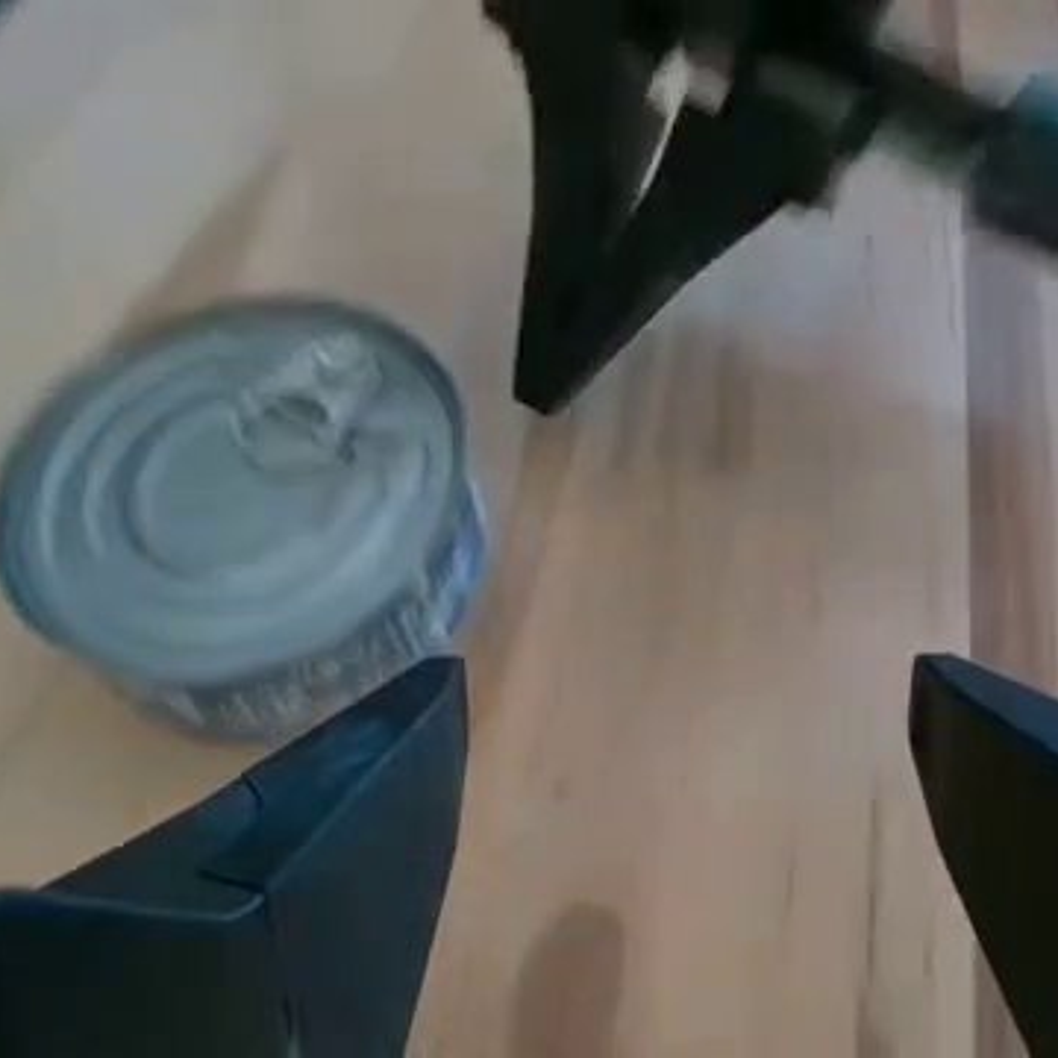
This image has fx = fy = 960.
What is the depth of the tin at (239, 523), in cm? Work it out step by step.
Real span ~ 8.3 cm
Opposite edges: (39, 632), (460, 404)
Span in the image = sqrt((460 - 39)**2 + (632 - 404)**2) = 479 px
Distance = focal length * real span / span in the image = 960 * 8.3 / 479 = 16.6 cm
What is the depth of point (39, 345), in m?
0.24
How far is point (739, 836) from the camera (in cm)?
16.9
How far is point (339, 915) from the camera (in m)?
0.07
